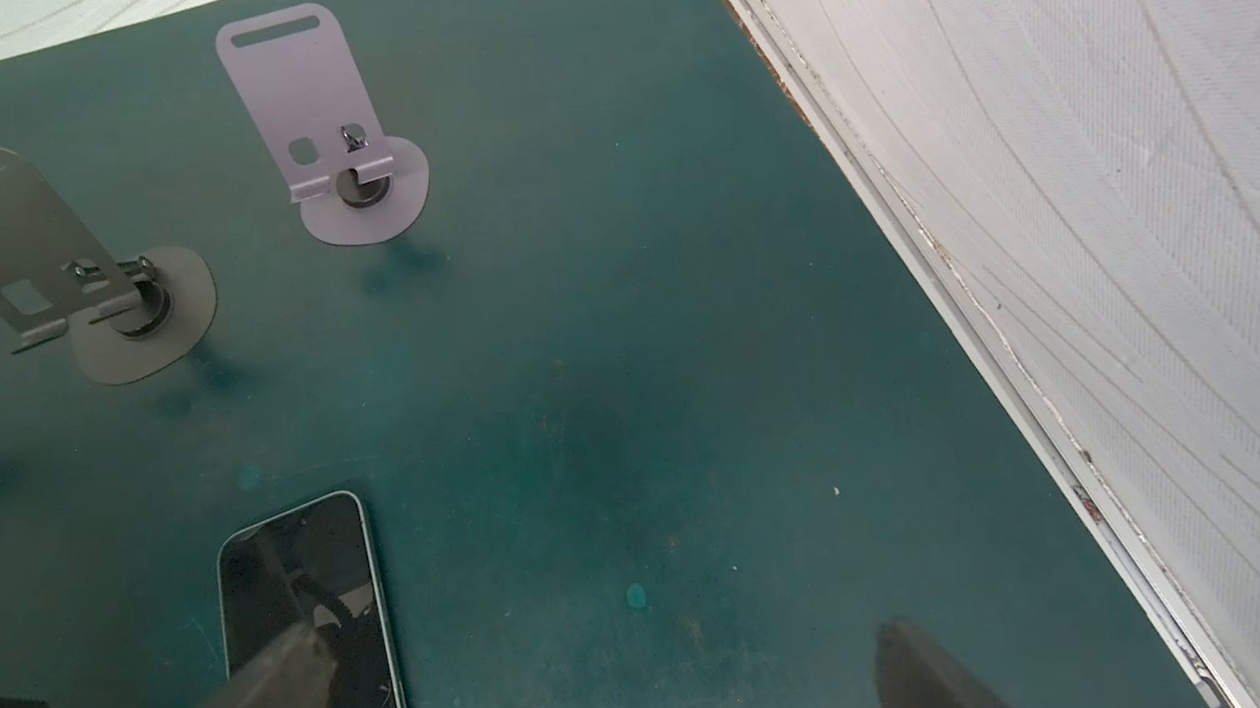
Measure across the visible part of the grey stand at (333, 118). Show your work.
Real span ~ 6.0 cm
Opposite edges: (269, 151), (370, 101)
Span in the image = sqrt((370 - 269)**2 + (151 - 101)**2) = 113 px
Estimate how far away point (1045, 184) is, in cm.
30.0
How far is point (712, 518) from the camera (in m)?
0.279
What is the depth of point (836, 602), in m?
0.261
